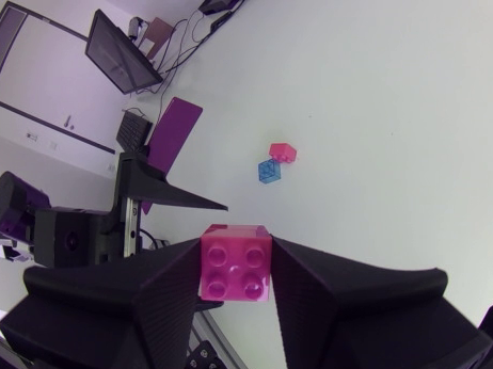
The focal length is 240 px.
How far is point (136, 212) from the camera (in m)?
0.198
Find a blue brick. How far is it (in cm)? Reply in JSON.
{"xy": [270, 170], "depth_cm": 38.8}
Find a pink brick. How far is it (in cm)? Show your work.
Location: (283, 153)
Edge pixels: (268, 153), (296, 153)
Size in the image = 296 - 268 = 28 px
Real size ≈ 4.4 cm
Depth = focal length × real size / size in the image = 240 × 4.4 / 28 = 37.7 cm
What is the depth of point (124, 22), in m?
1.858
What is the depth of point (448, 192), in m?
0.209
